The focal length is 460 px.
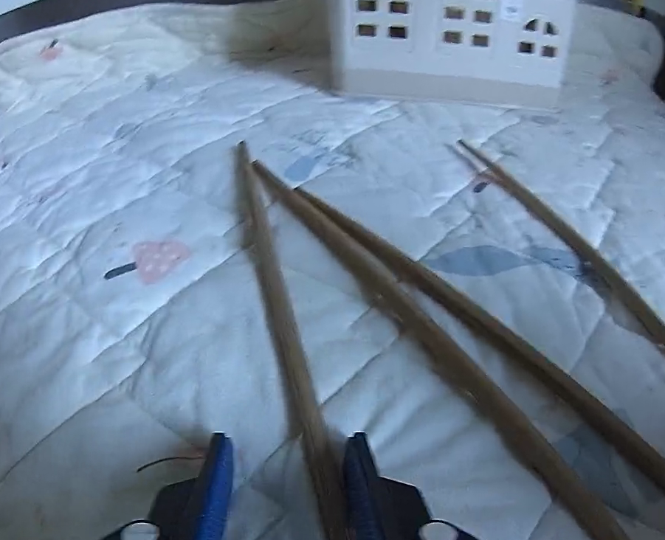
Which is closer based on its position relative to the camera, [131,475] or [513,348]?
[131,475]

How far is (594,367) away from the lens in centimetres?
14.4

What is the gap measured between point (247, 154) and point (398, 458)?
0.612 feet

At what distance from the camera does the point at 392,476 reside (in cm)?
11.5

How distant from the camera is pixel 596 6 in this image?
399mm

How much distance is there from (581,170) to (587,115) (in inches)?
5.03

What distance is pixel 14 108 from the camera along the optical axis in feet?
1.215

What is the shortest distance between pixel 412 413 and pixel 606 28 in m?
0.528

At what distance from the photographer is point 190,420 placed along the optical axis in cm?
12.7

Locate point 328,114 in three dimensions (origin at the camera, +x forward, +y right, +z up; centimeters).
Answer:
(29.5, -0.1, 10.5)

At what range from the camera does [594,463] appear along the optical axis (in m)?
0.116

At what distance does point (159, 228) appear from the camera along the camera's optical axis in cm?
19.8

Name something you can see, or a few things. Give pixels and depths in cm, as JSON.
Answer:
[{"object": "quilted mat", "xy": [27, 297], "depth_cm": 16.5}]

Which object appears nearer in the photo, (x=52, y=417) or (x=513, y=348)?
(x=52, y=417)

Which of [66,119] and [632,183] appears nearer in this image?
[632,183]

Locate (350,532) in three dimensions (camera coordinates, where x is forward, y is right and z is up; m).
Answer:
(0.102, 0.006, -0.066)

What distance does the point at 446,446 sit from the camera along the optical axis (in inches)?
4.82

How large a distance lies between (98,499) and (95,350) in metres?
0.058
